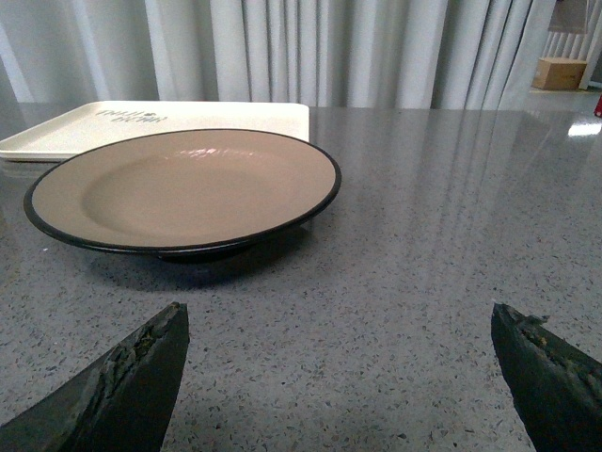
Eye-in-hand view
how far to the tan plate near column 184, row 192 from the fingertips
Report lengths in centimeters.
25.0 centimetres
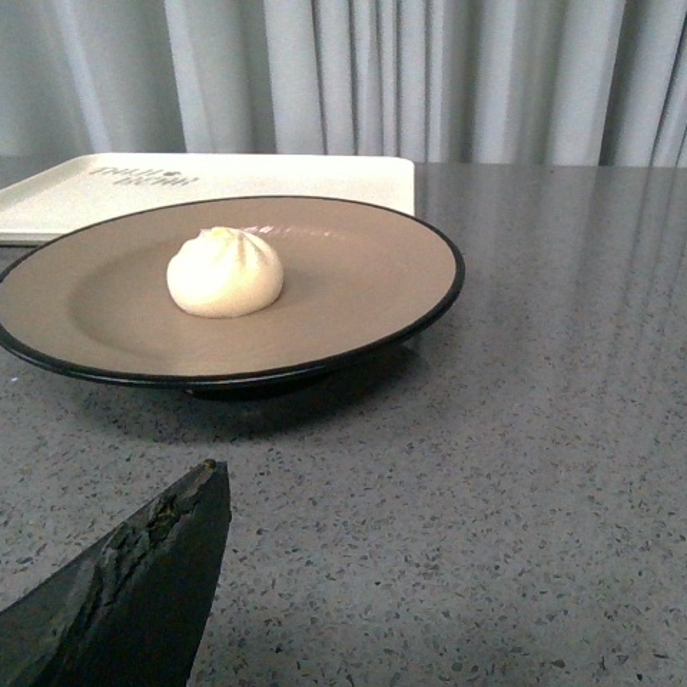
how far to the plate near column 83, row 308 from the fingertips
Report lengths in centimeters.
24.1 centimetres
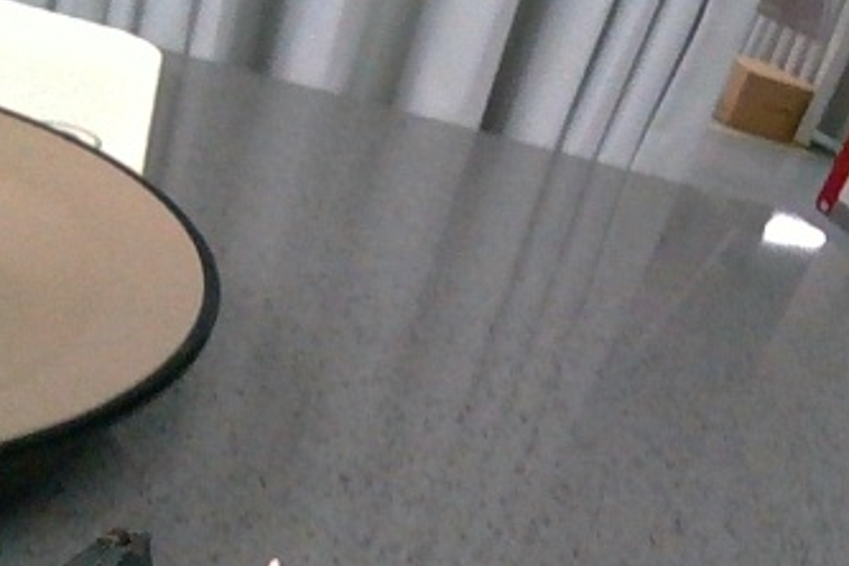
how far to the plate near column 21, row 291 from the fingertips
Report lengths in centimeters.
23.2 centimetres
